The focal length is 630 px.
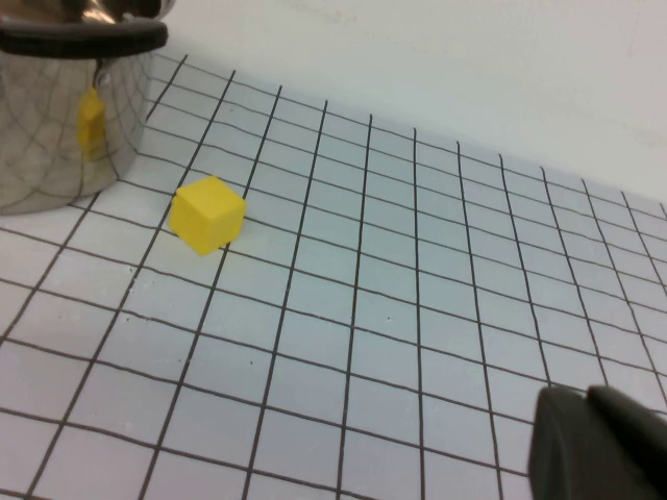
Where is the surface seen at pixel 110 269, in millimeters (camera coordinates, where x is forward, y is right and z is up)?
(441, -153, -4)

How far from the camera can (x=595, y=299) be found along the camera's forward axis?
1.974 feet

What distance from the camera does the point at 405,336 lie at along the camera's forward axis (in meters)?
0.482

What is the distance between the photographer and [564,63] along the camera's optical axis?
0.682m

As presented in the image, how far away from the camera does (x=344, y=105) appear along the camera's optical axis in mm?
731

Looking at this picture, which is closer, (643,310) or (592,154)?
(643,310)

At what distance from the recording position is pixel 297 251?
0.516 meters

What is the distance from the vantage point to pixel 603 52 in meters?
0.671

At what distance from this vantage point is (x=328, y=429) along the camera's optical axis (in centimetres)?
39.9

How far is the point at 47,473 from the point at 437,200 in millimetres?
438

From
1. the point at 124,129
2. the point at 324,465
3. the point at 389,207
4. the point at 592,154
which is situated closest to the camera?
the point at 324,465

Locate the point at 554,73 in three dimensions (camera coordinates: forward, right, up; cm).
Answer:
(69.1, 24.2, 20.6)

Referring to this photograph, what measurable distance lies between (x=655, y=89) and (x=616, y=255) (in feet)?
0.624

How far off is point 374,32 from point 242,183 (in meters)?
0.243

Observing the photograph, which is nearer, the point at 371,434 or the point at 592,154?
the point at 371,434

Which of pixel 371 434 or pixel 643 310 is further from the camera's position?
pixel 643 310

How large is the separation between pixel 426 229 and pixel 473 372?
16.6 cm

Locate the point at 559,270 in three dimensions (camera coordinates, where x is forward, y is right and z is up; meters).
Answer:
(0.618, 0.221, -0.007)

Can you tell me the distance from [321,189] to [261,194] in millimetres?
64

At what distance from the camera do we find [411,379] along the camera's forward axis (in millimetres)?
452

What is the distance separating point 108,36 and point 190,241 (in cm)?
15.7

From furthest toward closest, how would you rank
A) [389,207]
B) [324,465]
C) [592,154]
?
[592,154]
[389,207]
[324,465]

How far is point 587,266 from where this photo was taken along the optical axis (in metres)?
0.640
